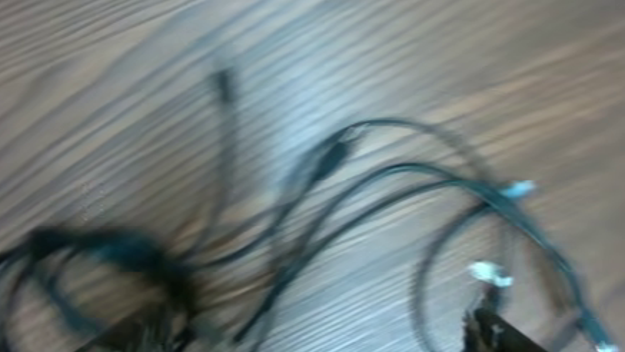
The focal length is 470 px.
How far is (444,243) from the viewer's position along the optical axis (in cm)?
30.9

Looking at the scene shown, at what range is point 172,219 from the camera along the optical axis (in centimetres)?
28.6

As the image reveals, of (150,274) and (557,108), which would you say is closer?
(150,274)

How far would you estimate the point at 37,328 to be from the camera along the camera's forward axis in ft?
0.922

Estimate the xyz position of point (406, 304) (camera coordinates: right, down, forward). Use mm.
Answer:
(63, 85, 309)

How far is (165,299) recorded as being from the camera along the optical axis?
28.9 cm

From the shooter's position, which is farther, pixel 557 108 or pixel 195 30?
pixel 557 108

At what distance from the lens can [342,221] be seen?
299mm

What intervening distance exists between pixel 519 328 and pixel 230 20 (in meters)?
0.282

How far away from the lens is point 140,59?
278mm

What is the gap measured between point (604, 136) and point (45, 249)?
37.2 cm

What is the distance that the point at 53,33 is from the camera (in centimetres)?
27.1

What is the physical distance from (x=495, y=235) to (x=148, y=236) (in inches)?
8.90

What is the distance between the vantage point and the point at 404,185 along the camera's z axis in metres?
0.303

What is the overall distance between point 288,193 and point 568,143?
0.647 feet

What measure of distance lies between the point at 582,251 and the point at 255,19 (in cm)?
27.4

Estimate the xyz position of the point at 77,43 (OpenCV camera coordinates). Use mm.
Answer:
(-137, -78, 273)

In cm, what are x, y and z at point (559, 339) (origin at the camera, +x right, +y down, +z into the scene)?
(17.6, 11.6, 32.5)

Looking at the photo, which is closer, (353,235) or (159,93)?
(159,93)

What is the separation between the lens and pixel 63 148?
27.6 centimetres

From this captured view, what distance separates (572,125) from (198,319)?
28.2cm
